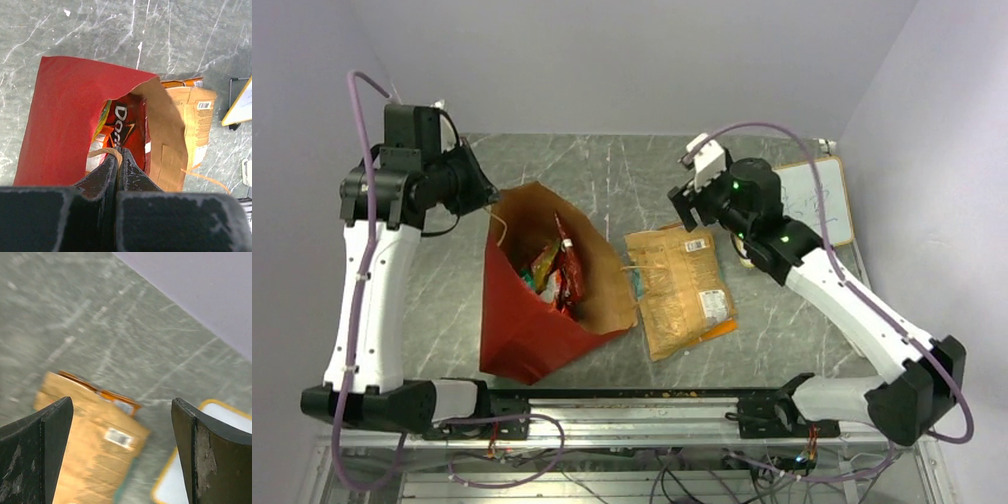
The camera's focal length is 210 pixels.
Measured in 3D, the distance from point [2, 138] to point [152, 34] is 0.411 metres.
In the comparison between point [129, 31] and point [2, 138], the closer to the camera is point [2, 138].
The 3D distance between point [152, 72] and point [129, 31] comes to 0.113 metres.
The estimated depth of point [4, 65] from the camera is 0.385 metres.
